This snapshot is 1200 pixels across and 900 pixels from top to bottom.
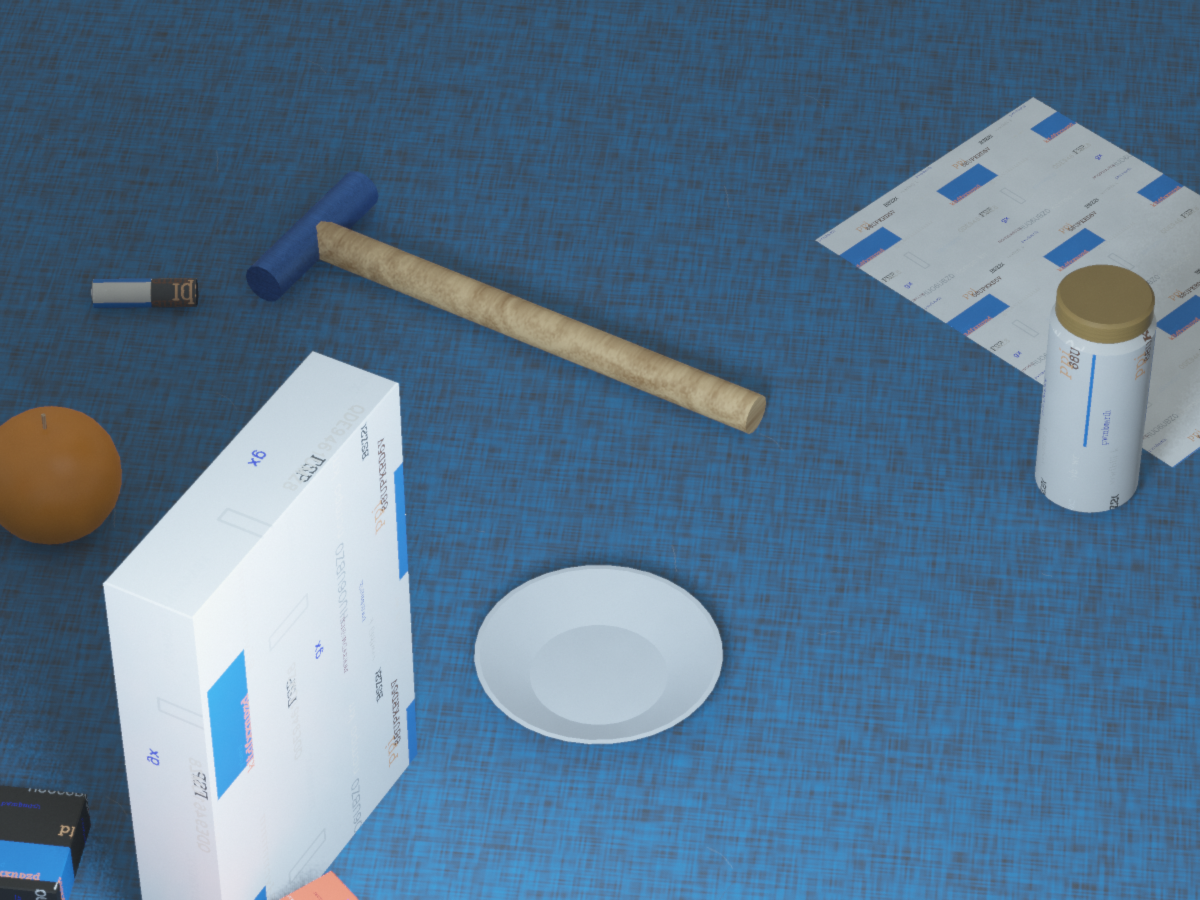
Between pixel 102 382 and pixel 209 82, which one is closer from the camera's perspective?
pixel 102 382

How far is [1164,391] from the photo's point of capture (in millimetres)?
2504

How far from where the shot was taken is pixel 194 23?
2.780m

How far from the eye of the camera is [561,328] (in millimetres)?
2512

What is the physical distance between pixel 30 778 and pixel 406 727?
0.699ft

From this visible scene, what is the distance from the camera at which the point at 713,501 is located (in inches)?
95.86

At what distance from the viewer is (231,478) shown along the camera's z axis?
6.698 ft

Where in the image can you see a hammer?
[486, 306]

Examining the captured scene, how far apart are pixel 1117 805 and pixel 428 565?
1.414ft

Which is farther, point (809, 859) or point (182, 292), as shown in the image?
point (182, 292)

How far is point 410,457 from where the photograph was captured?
246.4 centimetres

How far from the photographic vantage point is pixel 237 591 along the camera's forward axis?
2.005 m

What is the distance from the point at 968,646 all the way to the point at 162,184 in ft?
2.134

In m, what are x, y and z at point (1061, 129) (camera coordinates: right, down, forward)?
(0.304, -0.211, 2.692)

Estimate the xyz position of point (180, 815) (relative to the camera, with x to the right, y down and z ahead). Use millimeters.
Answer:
(-214, 187, 2082)

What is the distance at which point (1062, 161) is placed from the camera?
266.8 centimetres

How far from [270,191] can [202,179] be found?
4.7 cm

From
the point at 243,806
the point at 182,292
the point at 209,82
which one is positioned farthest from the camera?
the point at 209,82
